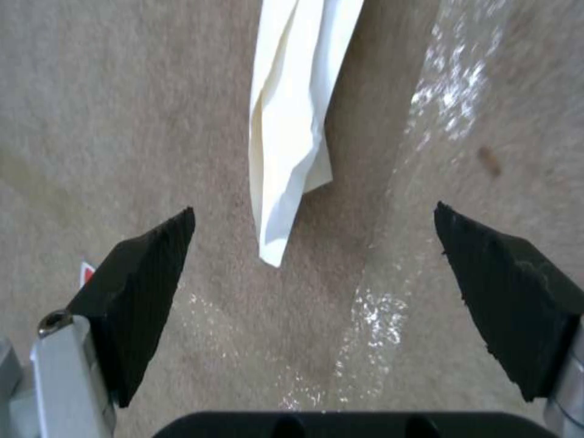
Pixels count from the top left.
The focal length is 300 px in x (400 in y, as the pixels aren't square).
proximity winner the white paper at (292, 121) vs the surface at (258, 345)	white paper at (292, 121)
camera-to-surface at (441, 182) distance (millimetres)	216
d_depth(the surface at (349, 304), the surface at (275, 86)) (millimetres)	59
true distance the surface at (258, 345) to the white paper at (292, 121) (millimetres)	188
